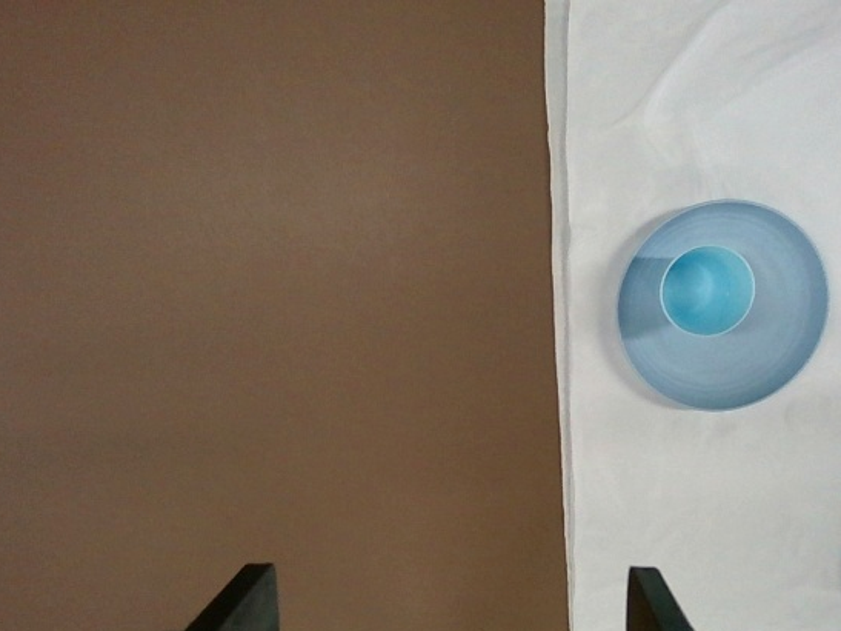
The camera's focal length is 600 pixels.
- Which would need a smaller patch of clear table to be put down, the cup or the plate near (x=780, y=336)?
= the cup
- If you cut the picture in two and binned the half without the cup, which half, left or right, did you bin?
= left
